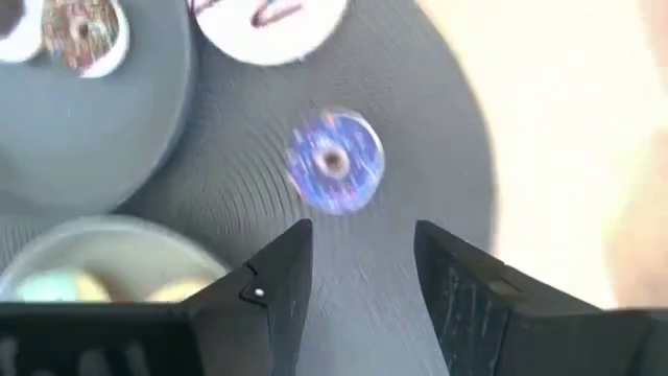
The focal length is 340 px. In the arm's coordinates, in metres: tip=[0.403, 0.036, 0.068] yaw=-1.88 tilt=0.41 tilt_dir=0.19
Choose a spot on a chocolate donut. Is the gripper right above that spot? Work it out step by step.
Chocolate donut: pixel (79, 24)
Going straight down, the gripper lands at: (382, 222)
Error right in the picture ≈ -0.164 m
Error up in the picture ≈ 0.107 m
Picture right, in the arm's axes = (cos(yaw), sin(yaw)) = (cos(-1.88), sin(-1.88)) = (-0.304, -0.953)
Picture up, in the arm's axes = (-sin(yaw), cos(yaw)) = (0.953, -0.304)
Move = error right × picture right + error up × picture up = -0.164 × (-0.304, -0.953) + 0.107 × (0.953, -0.304) = (0.152, 0.124) m
New position = tip + move = (0.403, 0.036) + (0.152, 0.124) = (0.555, 0.160) m
Distance to move = √(0.152² + 0.124²) = 0.196 m
Lined up (within 0.02 m)? 0.196 ≥ 0.02, so no
